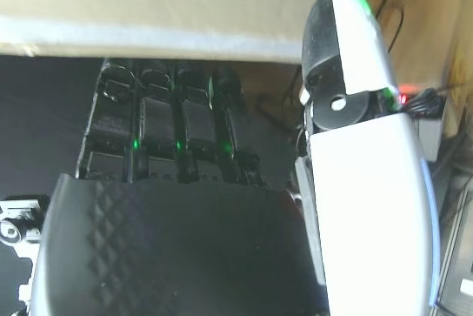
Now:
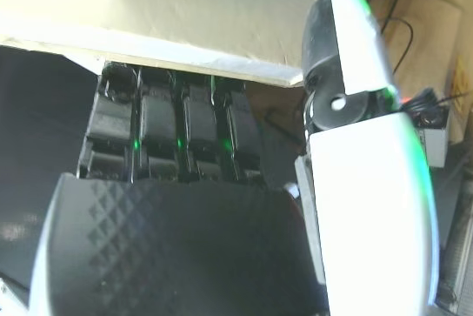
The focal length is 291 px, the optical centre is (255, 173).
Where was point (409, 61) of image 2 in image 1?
[405, 47]
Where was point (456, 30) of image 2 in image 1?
[456, 15]
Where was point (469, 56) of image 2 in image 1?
[469, 44]
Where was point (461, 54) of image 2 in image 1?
[460, 41]
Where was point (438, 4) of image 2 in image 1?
out of view
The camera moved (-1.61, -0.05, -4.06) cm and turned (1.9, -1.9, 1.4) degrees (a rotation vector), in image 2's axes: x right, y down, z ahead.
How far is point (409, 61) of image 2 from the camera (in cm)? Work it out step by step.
Same point in image 1: (405, 47)
Lens distortion: small
Without the rotation = (405, 47) rotated by (-1.9, 1.9, -1.4) degrees = (412, 52)
Parallax in y = 52 − 61 = -9 px, too small to triangulate
Depth by eye ≈ 58.8 cm
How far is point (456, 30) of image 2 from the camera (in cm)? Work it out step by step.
Same point in image 1: (456, 15)
Lens distortion: too large to triangulate
Depth by eye ≈ 55.3 cm
